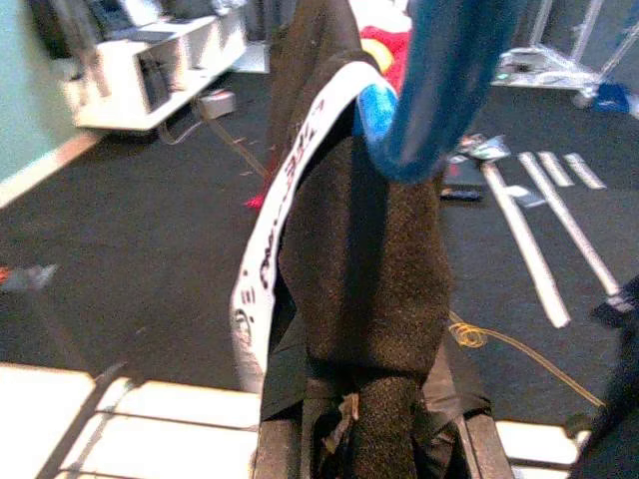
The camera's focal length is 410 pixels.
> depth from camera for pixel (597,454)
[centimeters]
48.6 centimetres.
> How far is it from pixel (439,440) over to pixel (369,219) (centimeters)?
3.6 centimetres.
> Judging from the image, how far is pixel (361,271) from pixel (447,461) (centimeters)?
3.2 centimetres.
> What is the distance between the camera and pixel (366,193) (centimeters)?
6.8 centimetres.
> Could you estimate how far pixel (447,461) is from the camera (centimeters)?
6.1 centimetres.
